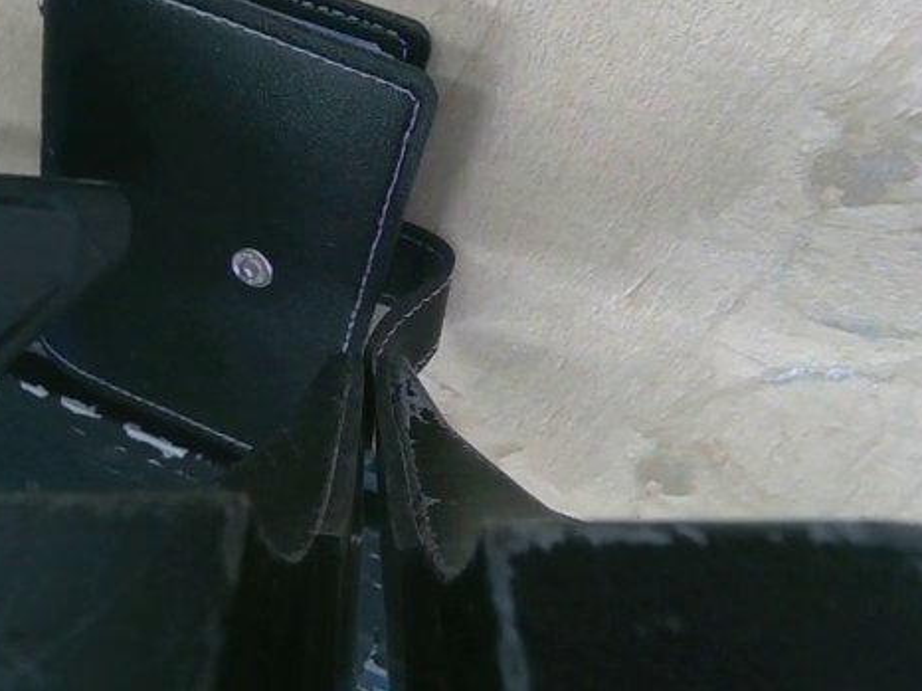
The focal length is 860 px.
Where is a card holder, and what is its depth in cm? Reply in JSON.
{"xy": [236, 88], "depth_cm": 15.1}
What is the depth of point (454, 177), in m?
0.168
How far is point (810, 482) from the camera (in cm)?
18.0
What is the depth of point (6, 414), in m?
0.243
